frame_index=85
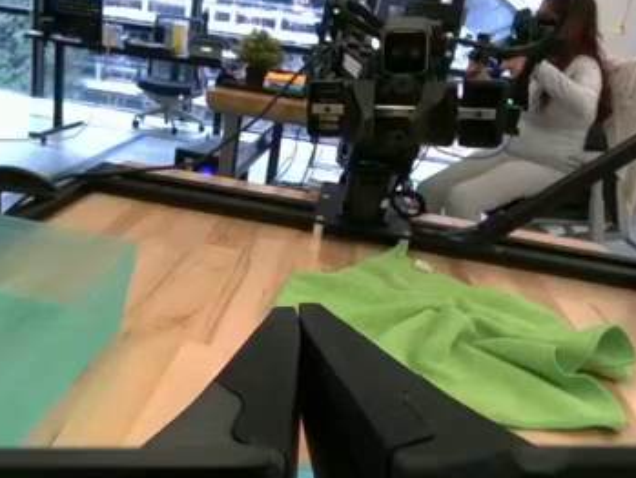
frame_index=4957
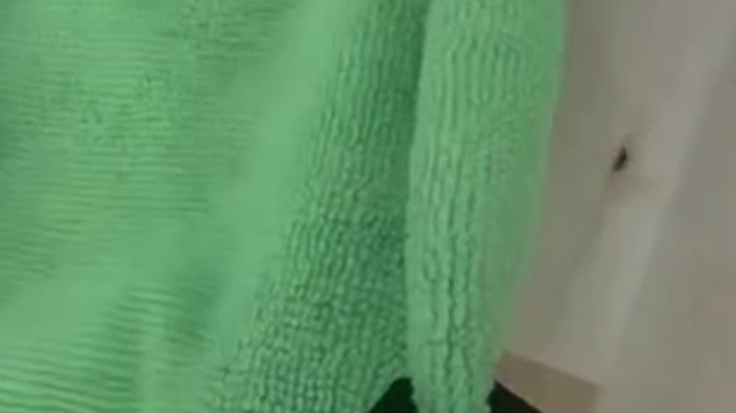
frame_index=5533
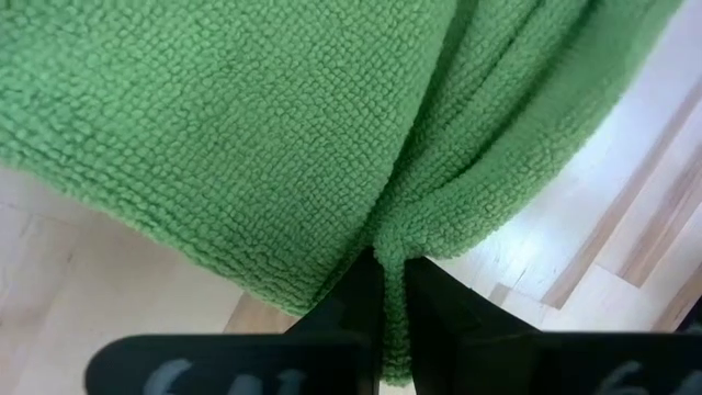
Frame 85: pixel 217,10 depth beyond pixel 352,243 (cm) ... 282
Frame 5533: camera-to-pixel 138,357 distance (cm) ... 4
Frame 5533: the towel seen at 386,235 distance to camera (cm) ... 10
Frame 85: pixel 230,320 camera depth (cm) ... 48
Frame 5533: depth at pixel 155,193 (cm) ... 8
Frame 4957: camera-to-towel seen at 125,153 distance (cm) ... 18
